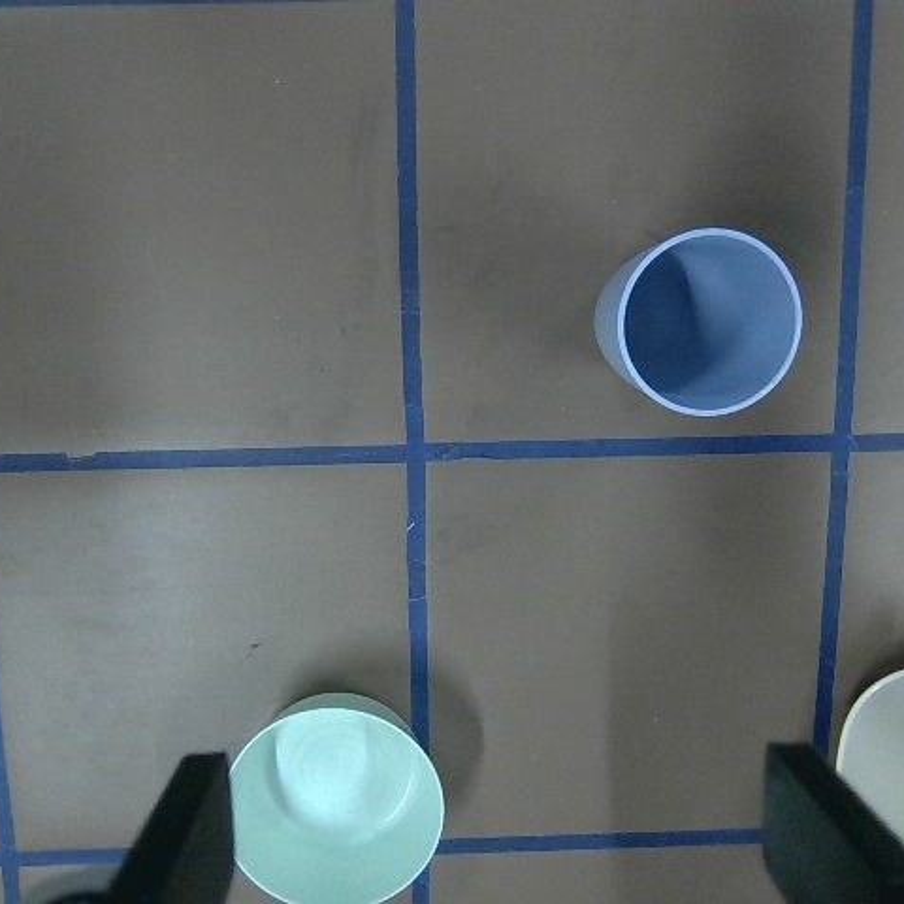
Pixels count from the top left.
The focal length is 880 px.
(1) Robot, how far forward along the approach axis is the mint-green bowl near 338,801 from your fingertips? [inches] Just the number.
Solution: 13.2
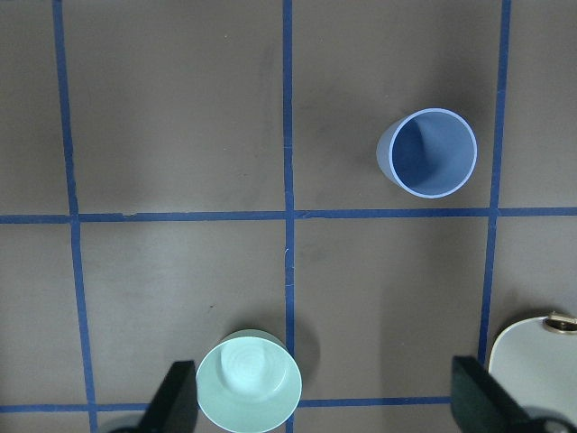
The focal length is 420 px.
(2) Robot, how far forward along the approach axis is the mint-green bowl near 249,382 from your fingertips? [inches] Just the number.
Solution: 13.2
